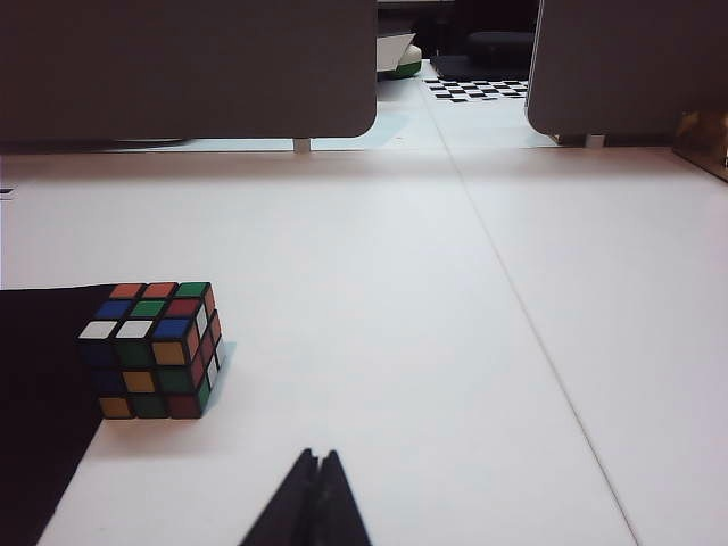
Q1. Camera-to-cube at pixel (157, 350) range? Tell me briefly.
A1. Roughly 10.7 inches from the viewpoint.

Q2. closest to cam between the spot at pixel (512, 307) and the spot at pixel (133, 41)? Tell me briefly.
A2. Pretty sure it's the spot at pixel (512, 307).

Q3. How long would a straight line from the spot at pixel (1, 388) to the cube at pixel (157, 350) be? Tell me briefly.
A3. Estimated: 4.9 inches.

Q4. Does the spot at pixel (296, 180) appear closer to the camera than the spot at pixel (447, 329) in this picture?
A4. No.

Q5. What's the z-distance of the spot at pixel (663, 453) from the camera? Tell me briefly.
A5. It's roughly 10.9 inches from the lens.

